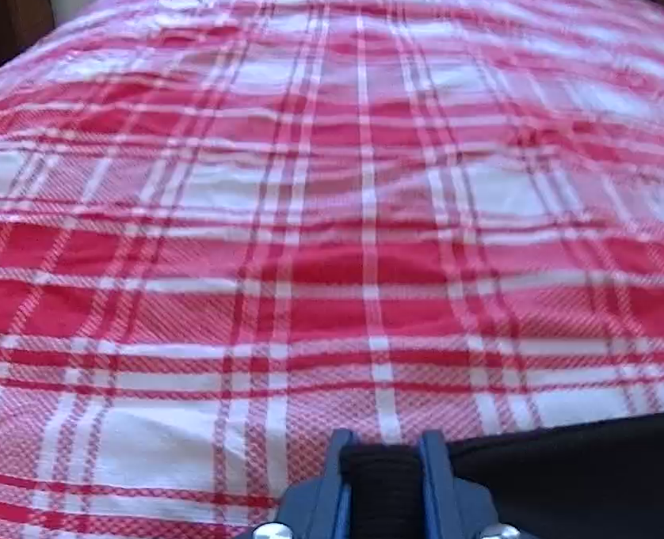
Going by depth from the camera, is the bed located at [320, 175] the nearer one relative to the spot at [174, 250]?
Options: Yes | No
No
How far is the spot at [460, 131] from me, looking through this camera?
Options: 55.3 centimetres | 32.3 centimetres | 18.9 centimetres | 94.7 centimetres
32.3 centimetres
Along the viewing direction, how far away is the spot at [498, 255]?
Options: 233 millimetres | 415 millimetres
233 millimetres
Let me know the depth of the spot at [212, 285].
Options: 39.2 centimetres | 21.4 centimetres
21.4 centimetres
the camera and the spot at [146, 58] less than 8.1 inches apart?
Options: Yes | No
No
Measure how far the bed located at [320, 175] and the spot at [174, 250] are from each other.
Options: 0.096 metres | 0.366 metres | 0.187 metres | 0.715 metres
0.096 metres
